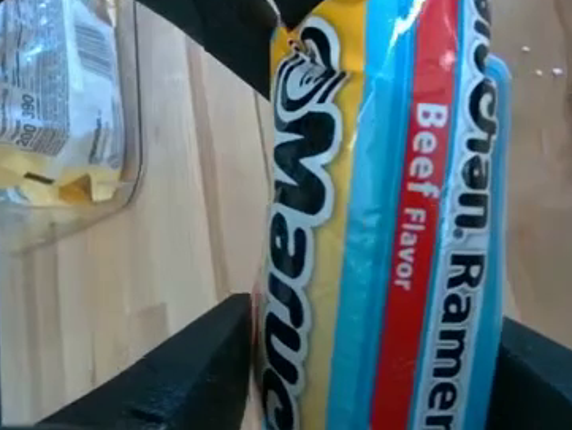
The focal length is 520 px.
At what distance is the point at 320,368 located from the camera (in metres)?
0.071

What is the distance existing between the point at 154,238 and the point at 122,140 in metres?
0.062

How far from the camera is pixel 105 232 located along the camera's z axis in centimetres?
31.4

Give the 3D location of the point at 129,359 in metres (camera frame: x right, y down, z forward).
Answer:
(-0.086, 0.079, 0.282)

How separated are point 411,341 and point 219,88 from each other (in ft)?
0.652

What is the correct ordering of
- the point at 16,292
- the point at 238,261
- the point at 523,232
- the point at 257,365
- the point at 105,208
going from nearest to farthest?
the point at 257,365
the point at 523,232
the point at 238,261
the point at 105,208
the point at 16,292

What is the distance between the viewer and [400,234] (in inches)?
2.58

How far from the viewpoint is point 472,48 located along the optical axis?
2.54 inches

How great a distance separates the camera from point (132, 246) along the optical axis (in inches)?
11.39

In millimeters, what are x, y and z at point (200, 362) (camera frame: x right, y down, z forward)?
(-12, 21, 73)

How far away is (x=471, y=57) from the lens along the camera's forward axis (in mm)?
64

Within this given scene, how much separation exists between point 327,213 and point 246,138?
0.161 metres

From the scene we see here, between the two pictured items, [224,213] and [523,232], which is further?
[224,213]

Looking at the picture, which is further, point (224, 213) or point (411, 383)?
point (224, 213)

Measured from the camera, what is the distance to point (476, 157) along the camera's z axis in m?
0.064

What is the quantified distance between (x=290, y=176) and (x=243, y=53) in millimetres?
45

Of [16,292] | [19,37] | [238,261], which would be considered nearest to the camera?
[238,261]

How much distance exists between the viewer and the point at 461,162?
0.210 feet

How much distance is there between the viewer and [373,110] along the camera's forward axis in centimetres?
6.6

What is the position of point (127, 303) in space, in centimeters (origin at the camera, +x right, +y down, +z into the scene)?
(-8.8, 5.0, 28.8)

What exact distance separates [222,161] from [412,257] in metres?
0.180

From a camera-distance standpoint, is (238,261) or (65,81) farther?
(65,81)
